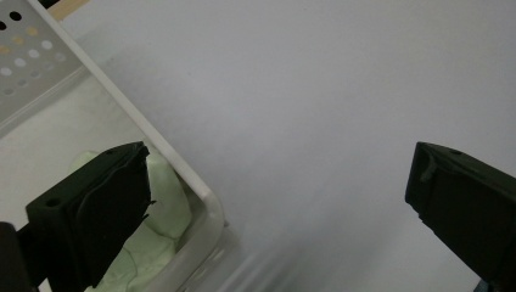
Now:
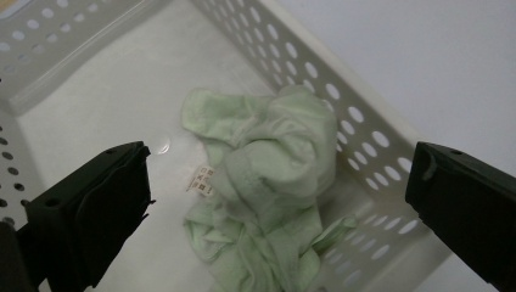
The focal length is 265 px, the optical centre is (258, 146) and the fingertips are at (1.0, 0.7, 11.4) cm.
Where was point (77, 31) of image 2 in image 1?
[5, 105]
